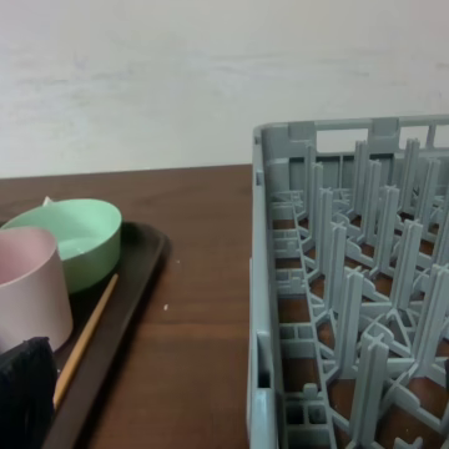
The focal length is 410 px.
How far do the arm's fingertips sit from the black tray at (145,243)?
(A) 163.9 centimetres (B) 59.0 centimetres (C) 98.4 centimetres (D) 35.4 centimetres
(D)
What forward advance puts the fingertips level with the pink cup?
(A) 26.1 centimetres (B) 14.0 centimetres
(B)
Measure the gap from the fingertips to the mint green bowl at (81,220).
(A) 38.4 centimetres (B) 56.5 centimetres
(A)
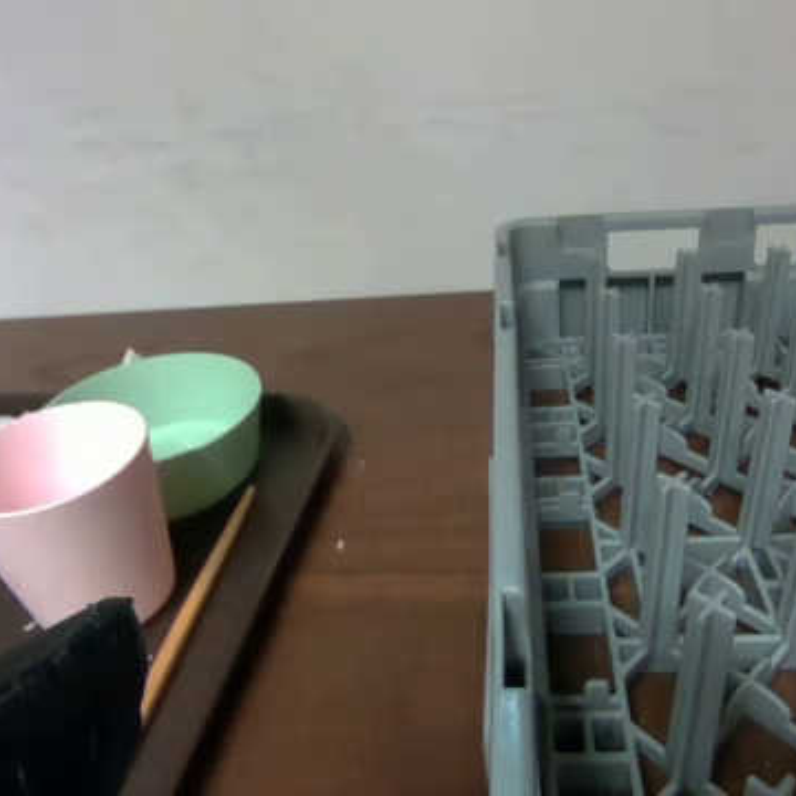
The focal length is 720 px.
How far do the arm's fingertips sit from the mint green bowl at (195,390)?
(A) 18.8 centimetres (B) 9.2 centimetres (C) 38.3 centimetres (D) 4.5 centimetres
(C)
What forward advance puts the fingertips level with the pink cup?
(A) 20.0 centimetres (B) 7.4 centimetres (C) 12.1 centimetres (D) 4.5 centimetres
(A)
